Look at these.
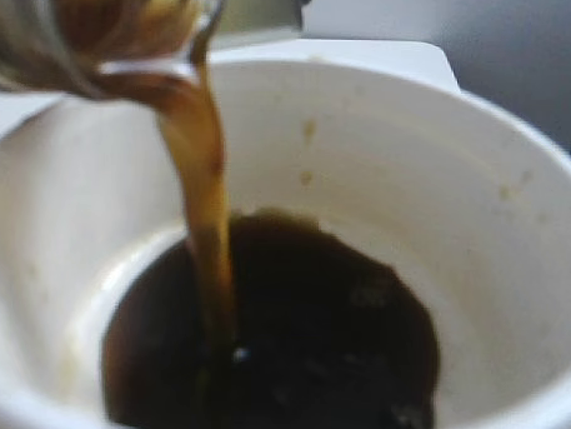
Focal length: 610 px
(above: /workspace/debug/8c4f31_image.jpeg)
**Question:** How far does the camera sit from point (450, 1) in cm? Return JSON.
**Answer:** {"answer_cm": 64}

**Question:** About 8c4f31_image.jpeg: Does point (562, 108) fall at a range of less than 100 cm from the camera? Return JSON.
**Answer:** {"answer": true}

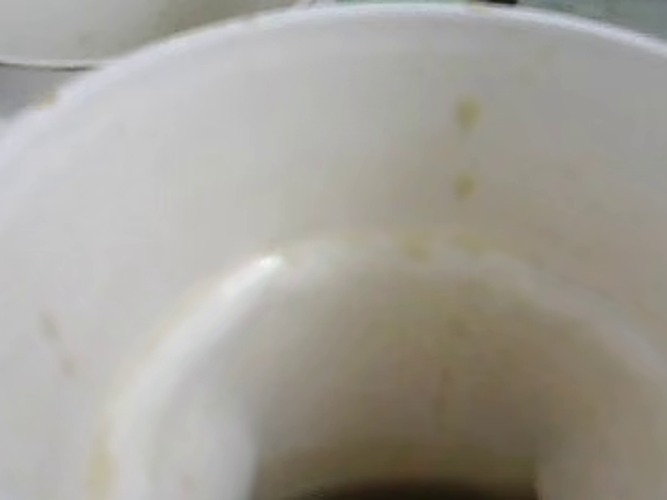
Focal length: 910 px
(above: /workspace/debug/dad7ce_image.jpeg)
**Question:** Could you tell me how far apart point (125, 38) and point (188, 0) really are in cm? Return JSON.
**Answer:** {"answer_cm": 2}

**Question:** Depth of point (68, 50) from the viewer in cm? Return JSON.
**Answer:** {"answer_cm": 22}

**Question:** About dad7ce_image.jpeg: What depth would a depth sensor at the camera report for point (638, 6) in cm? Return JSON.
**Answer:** {"answer_cm": 12}

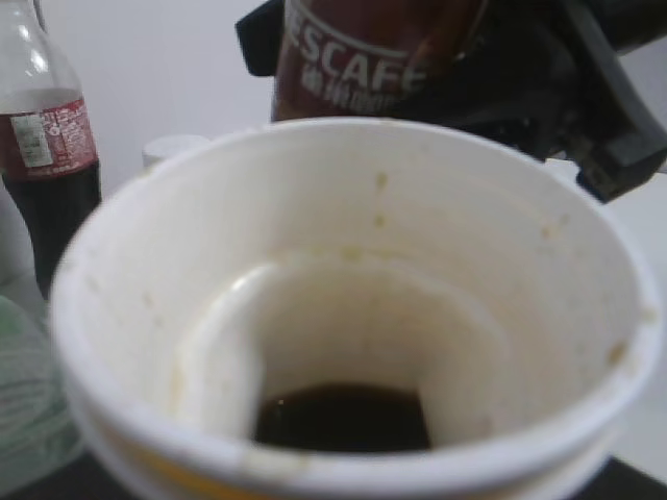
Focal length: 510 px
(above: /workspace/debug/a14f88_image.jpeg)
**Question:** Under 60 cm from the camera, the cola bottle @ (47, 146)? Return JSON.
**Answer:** {"answer": true}

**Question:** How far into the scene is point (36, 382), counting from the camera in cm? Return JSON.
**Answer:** {"answer_cm": 17}

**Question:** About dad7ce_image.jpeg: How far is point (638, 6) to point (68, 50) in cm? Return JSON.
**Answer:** {"answer_cm": 15}

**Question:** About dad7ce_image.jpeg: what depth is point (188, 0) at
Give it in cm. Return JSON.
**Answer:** {"answer_cm": 23}

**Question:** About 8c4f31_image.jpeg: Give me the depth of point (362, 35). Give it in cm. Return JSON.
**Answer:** {"answer_cm": 66}

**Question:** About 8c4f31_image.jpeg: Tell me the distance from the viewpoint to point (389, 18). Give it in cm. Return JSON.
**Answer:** {"answer_cm": 65}

